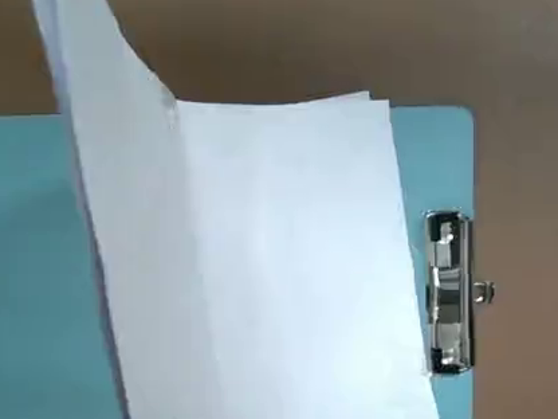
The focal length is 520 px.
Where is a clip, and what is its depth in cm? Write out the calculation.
Position in the image: (450, 294)
Opposite edges: (459, 212), (459, 372)
Span in the image = 372 - 212 = 160 px
True span ≈ 9.5 cm
Depth = focal length × true span / span in the image = 520 × 9.5 / 160 = 30.9 cm
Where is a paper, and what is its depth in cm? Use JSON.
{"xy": [283, 314], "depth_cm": 29.4}
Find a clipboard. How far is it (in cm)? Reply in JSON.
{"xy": [15, 286], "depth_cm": 29.7}
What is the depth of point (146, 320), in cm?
13.2
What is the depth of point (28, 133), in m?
0.293
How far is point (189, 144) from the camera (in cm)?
28.6
